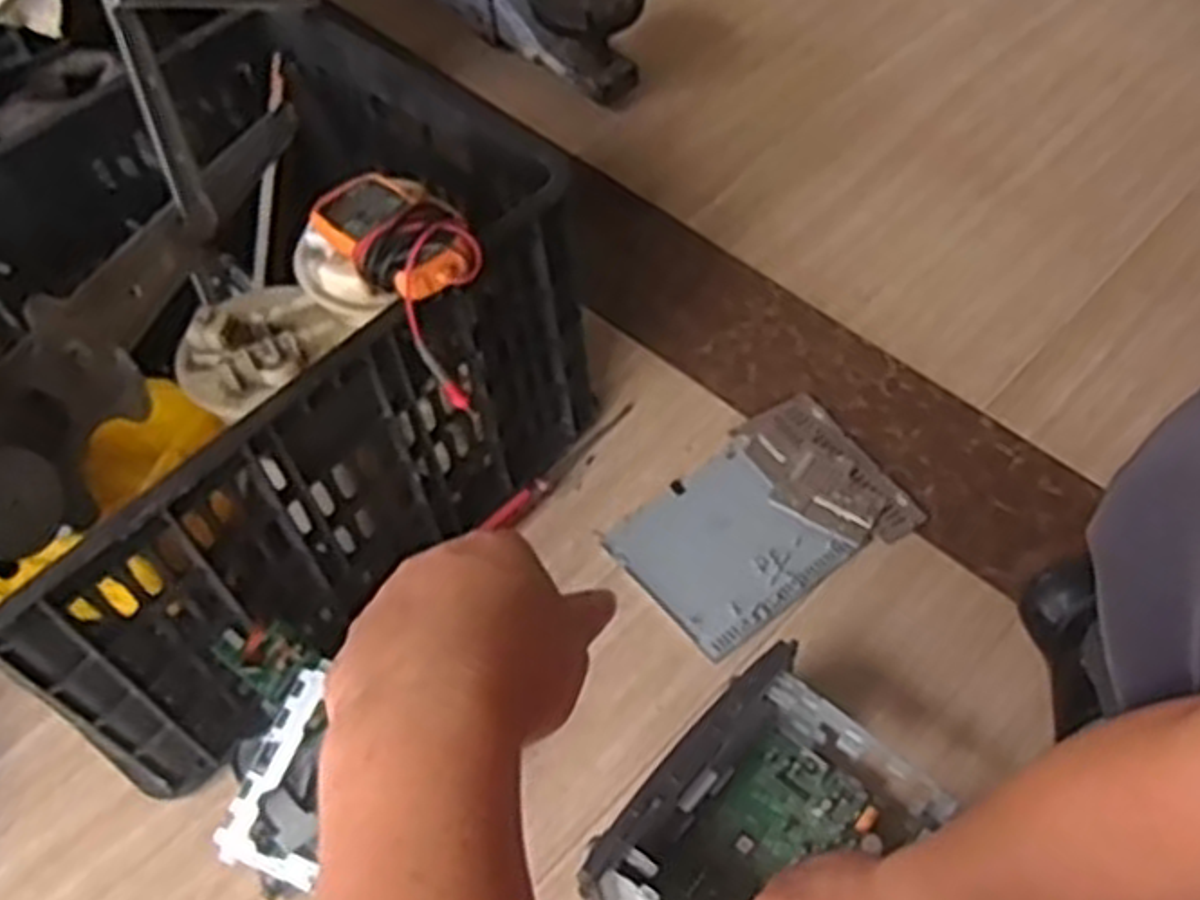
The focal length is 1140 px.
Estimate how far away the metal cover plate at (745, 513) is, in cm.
99.4
